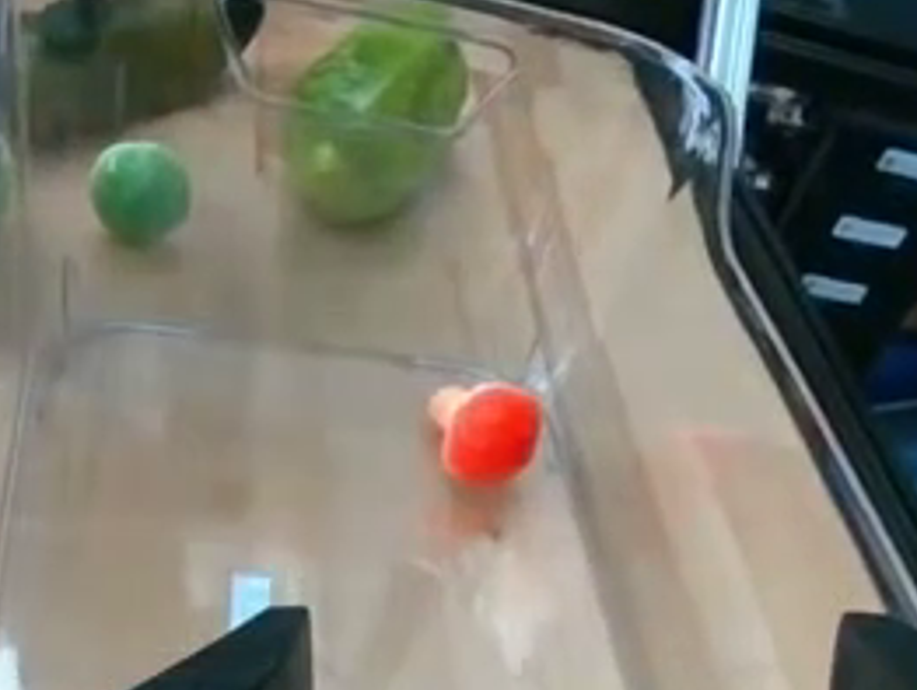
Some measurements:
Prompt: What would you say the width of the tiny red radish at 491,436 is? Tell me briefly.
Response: Roughly 26 millimeters.

